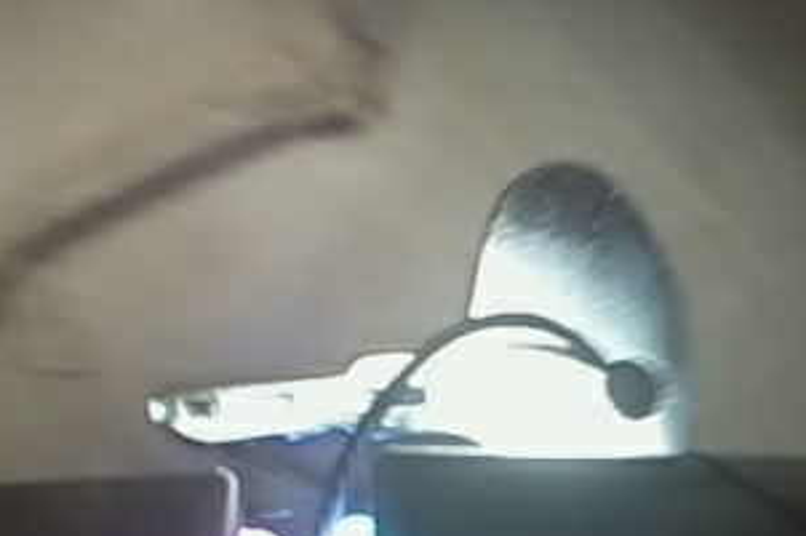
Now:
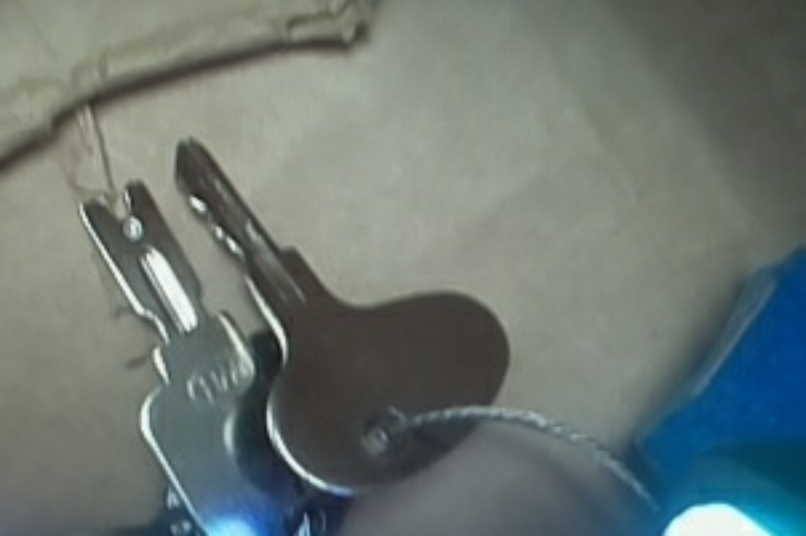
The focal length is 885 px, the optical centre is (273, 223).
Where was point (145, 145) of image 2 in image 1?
[107, 294]
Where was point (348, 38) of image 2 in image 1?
[359, 114]
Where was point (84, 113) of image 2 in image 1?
[22, 268]
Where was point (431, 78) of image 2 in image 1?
[471, 147]
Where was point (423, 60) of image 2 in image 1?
[457, 124]
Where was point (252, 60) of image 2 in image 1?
[232, 160]
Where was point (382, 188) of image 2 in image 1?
[432, 303]
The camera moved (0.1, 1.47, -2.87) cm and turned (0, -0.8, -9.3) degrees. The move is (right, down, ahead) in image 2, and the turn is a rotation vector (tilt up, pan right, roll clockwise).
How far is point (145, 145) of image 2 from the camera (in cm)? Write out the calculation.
In image 1: (107, 294)
Lens distortion: small
Corrected for the turn = (107, 294) rotated by (0, 0.8, 9.3) degrees = (110, 267)
Disparity in y = 267 - 145 = 122 px
Pixels from centre = 267 - 223 = 44 px
Depth = (focal length · move down - pixels from centre · move ahead) / disparity = (885 · 1.47 - 44 · (-2.87)) / 122 = (1300.95 - (-126.28)) / 122 = 1427.23 / 122 = 11.7 cm
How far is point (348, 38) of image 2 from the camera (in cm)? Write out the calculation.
In image 1: (359, 114)
Lens distortion: small
Corrected for the turn = (359, 114) rotated by (0, 0.8, 9.3) degrees = (388, 130)
Disparity in y = 130 - 38 = 92 px
Pixels from centre = 130 - 223 = -93 px
Depth = (focal length · move down - pixels from centre · move ahead) / disparity = (885 · 1.47 - (-93) · (-2.87)) / 92 = (1300.95 - 266.91) / 92 = 1034.04 / 92 = 11.2 cm
